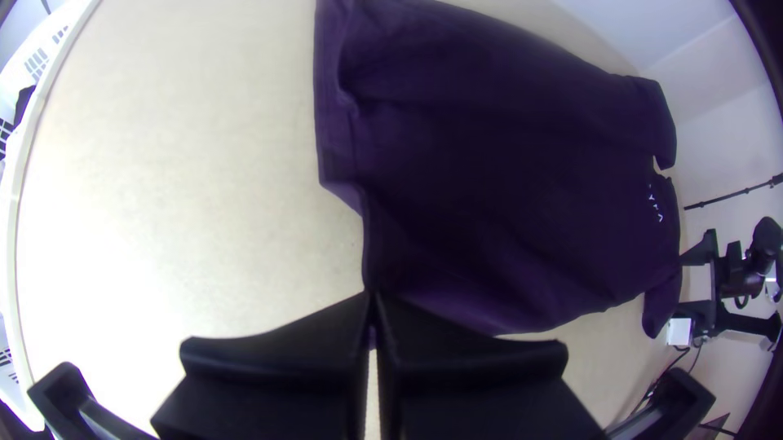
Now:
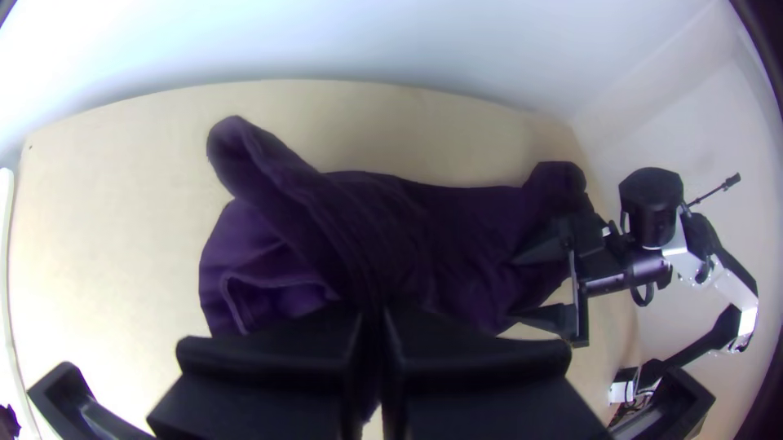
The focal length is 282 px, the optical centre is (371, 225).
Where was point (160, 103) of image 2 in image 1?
out of view
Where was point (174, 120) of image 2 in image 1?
out of view
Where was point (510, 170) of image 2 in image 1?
[585, 57]
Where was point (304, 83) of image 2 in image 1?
out of view
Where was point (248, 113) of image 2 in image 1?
out of view
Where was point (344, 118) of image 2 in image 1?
out of view
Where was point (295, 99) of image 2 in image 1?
out of view
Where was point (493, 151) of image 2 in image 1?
[569, 37]
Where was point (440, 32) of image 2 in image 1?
out of view
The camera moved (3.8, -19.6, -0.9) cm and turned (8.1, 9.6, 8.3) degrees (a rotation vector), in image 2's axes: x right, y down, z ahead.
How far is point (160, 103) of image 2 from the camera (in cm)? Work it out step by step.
Same point in image 1: out of view, so can't triangulate
Depth: about 23.7 cm
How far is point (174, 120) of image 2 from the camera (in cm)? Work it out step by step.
Same point in image 1: out of view, so can't triangulate
Depth: about 23.8 cm
